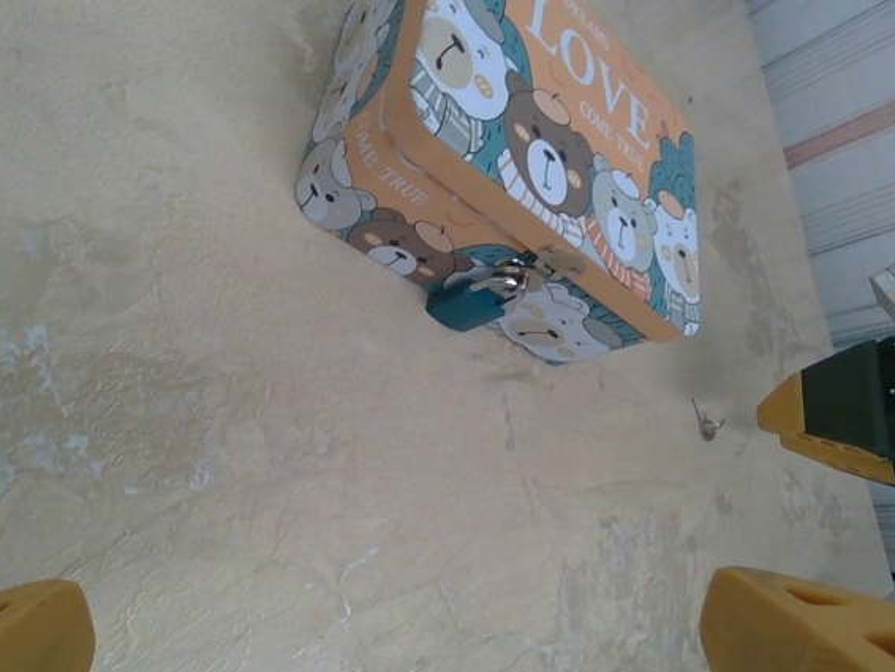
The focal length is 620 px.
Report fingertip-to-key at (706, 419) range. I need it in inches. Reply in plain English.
It's 15 in.
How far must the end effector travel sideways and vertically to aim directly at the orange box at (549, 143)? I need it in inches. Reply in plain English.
Needs 2 in to the right and 2 in up to point at the orange box at (549, 143).
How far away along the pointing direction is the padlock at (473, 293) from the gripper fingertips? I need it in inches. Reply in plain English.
About 7 in, forward only.
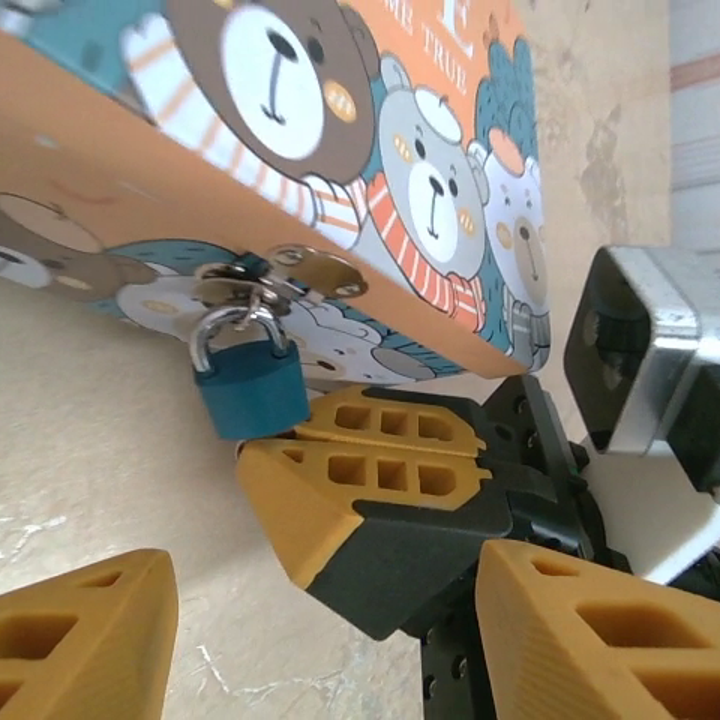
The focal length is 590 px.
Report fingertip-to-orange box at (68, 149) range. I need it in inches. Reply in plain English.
It's 3 in.
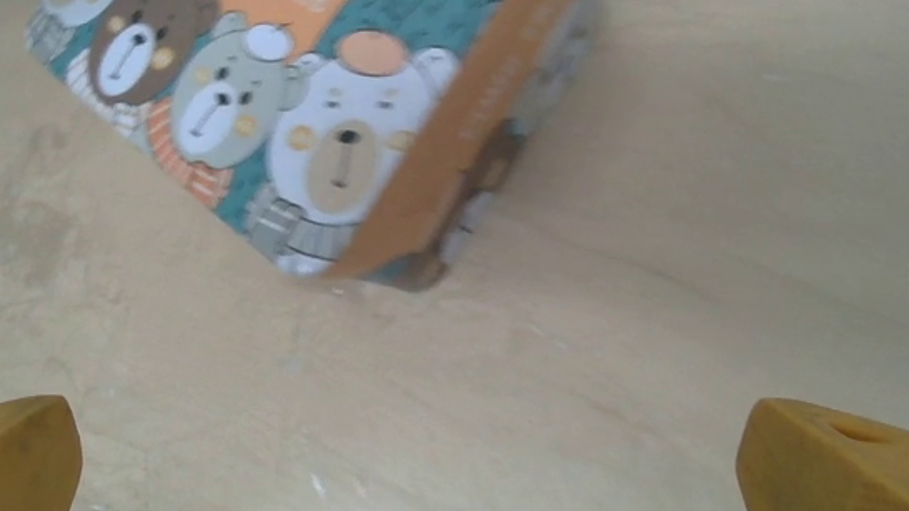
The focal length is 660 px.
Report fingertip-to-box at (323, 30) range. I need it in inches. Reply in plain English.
It's 5 in.
